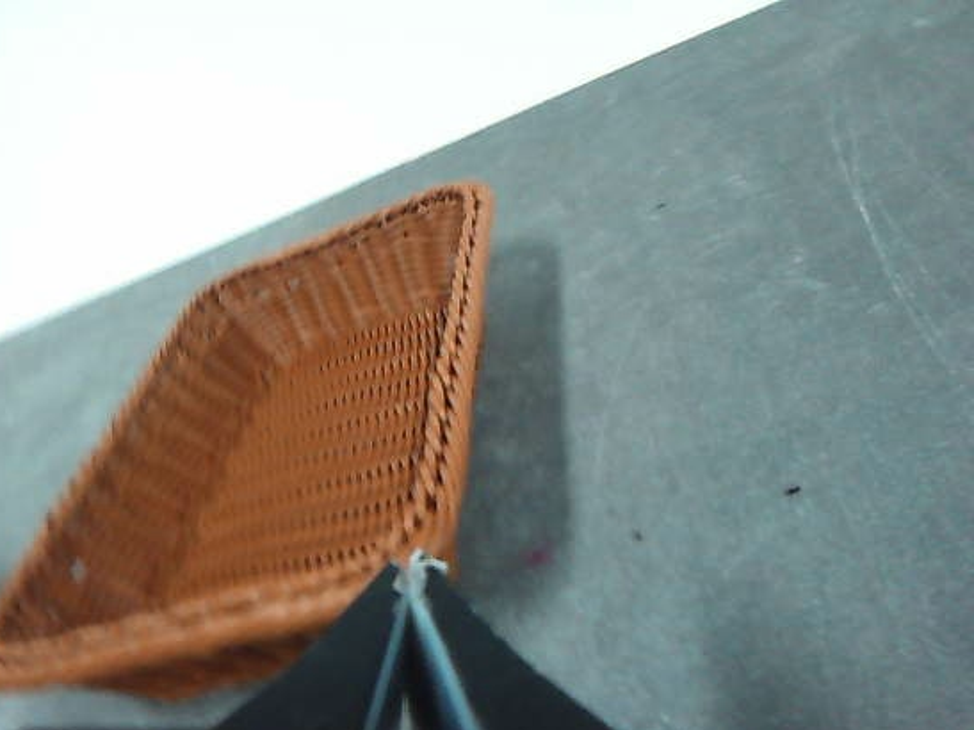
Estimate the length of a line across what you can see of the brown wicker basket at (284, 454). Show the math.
Real span ≈ 27.9 cm
Edges: (145, 693), (481, 185)
Span in the image = √((481 − 145)² + (693 − 185)²) = 609 px
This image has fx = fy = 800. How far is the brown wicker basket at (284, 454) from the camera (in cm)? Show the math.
Distance = focal length × real span ÷ span in the image = 800 × 27.9 ÷ 609 = 36.7 cm
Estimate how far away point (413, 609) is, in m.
0.11
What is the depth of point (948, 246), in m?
0.33
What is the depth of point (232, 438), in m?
0.42
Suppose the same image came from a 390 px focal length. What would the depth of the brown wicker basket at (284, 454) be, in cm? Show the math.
Distance = focal length × real span ÷ span in the image = 390 × 27.9 ÷ 609 = 17.9 cm
